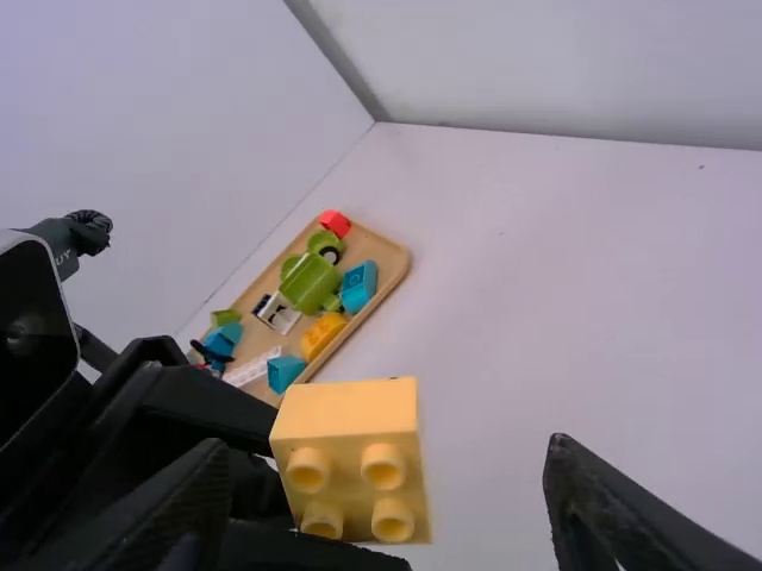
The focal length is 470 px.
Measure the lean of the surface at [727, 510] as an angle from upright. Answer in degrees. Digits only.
90
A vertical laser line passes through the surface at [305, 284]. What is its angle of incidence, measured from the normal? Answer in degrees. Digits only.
18
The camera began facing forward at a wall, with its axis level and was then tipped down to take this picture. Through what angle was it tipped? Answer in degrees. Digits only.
33
